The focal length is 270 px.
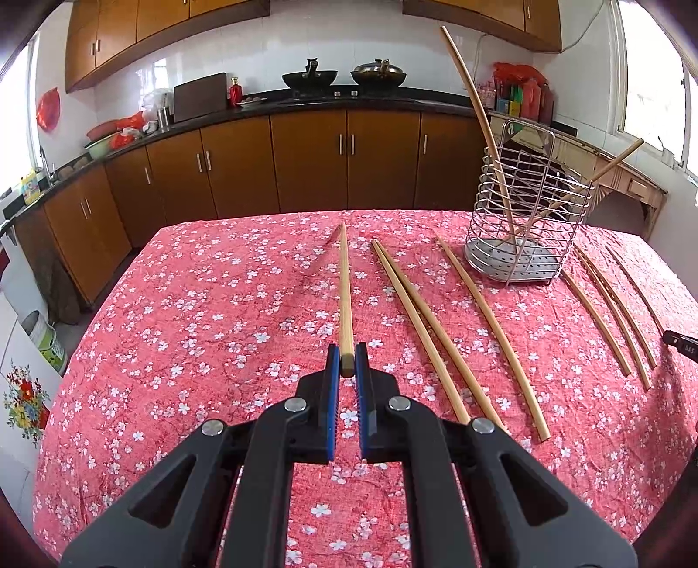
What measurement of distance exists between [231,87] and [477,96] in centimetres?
182.2

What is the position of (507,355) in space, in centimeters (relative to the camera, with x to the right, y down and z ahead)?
(13.2, 5.9, 19.1)

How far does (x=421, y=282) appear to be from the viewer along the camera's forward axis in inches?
10.55

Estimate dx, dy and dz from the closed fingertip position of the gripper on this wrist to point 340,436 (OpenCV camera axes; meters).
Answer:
(-0.005, 0.061, 0.021)

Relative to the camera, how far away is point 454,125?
116.8 centimetres

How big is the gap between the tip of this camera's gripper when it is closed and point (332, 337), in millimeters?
84

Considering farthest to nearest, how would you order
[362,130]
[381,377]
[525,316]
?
[362,130] → [525,316] → [381,377]

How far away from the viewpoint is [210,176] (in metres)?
1.236

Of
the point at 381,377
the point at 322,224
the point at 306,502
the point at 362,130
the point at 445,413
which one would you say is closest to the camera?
the point at 381,377

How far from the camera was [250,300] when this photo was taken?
24.6cm

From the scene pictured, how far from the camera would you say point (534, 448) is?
129 mm

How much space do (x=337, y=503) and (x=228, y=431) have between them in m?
0.102

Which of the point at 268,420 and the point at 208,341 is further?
the point at 208,341

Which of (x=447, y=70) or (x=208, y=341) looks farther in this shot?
(x=447, y=70)

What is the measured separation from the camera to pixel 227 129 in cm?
108.7

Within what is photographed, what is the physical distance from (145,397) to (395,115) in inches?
55.16

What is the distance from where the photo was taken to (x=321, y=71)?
3.568 ft

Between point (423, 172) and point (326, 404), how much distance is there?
58.43 inches

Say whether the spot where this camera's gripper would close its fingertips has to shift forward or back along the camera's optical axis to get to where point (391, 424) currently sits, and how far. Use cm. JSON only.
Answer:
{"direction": "back", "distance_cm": 6.1}

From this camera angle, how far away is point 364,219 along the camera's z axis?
369mm

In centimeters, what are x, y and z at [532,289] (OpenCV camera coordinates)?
(21.1, 0.6, 25.7)

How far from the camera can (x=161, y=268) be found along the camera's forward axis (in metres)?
0.284

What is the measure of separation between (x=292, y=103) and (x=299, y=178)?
41.3 centimetres

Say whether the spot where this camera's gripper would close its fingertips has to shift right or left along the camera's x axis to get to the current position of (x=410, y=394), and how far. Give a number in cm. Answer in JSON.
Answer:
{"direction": "right", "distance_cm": 4.3}

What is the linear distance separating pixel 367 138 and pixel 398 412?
1.373 meters

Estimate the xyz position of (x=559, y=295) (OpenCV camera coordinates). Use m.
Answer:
(0.252, 0.013, 0.248)
